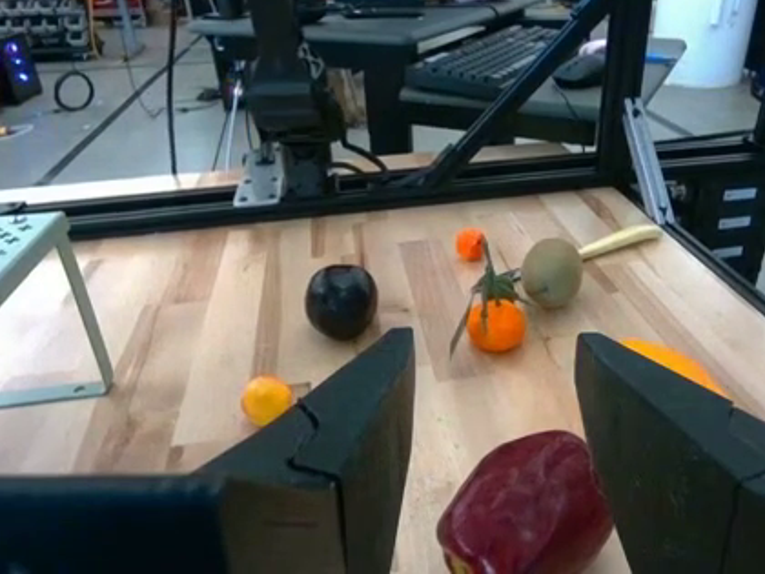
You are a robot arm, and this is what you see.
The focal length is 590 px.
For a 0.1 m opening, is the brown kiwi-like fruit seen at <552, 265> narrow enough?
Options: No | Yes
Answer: Yes
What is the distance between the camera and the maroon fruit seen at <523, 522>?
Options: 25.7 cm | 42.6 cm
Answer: 25.7 cm
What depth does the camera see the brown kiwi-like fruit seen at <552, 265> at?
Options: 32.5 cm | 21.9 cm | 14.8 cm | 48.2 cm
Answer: 48.2 cm
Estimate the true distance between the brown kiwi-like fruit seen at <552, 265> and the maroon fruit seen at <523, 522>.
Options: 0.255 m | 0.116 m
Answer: 0.255 m
